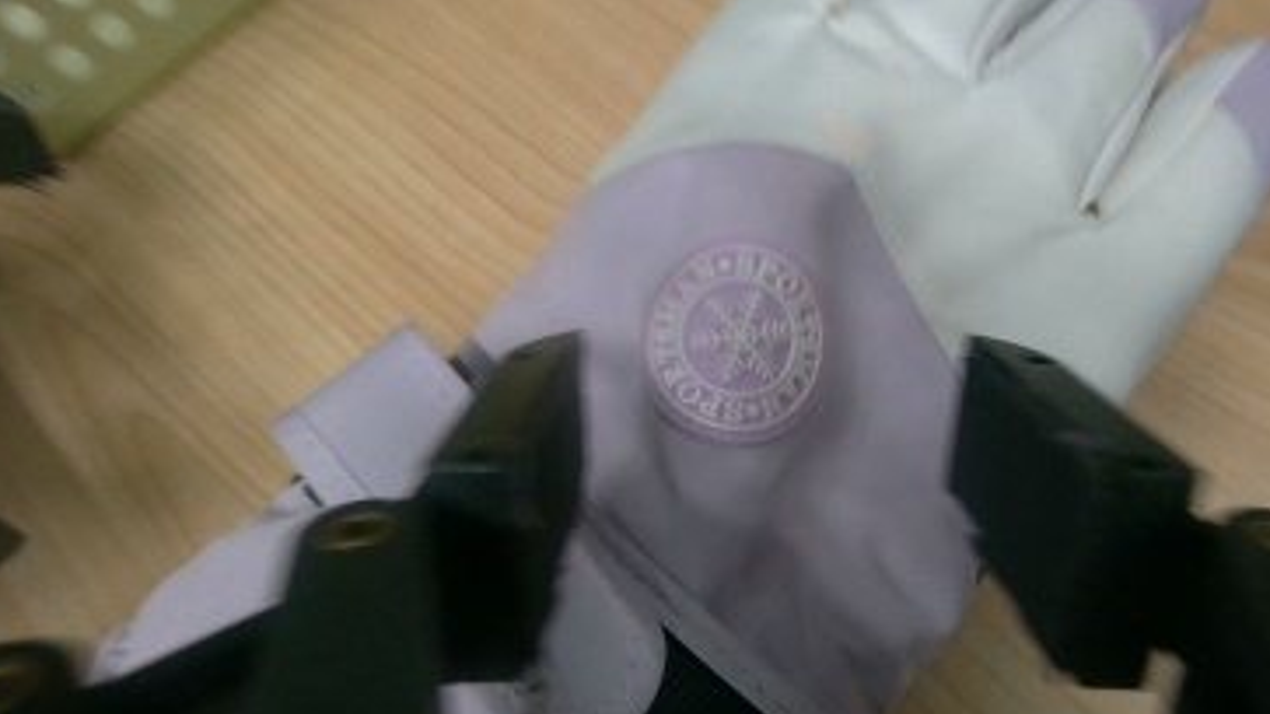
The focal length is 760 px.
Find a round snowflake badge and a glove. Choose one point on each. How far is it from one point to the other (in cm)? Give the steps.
Round snowflake badge: pixel (736, 341), depth ≈ 10.9 cm
Glove: pixel (914, 173), depth ≈ 12.4 cm
Gap across the image ≈ 4.1 cm
Depth gap = 12.4 − 10.9 = 1.5 cm
Distance = √(gap across the image² + depth gap²) = √(4.1² + 1.5²) = 4.4 cm
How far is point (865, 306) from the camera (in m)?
0.117
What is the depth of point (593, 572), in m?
0.084
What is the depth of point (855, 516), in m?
0.110
